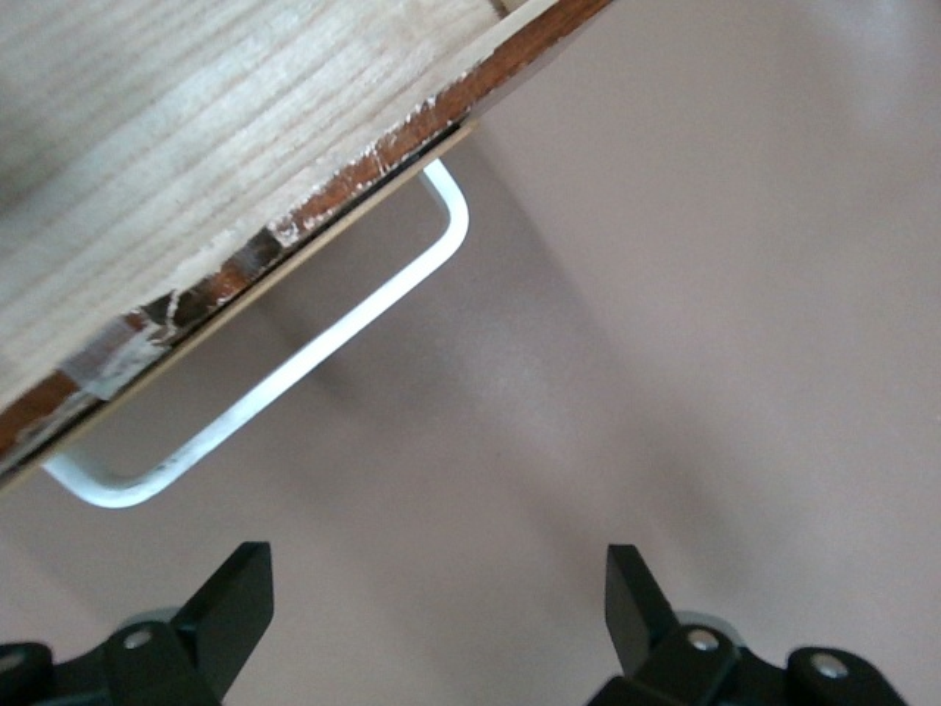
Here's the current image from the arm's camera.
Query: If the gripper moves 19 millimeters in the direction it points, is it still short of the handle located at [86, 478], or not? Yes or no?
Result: yes
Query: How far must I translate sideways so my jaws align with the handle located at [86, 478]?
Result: left: 0.124 meters
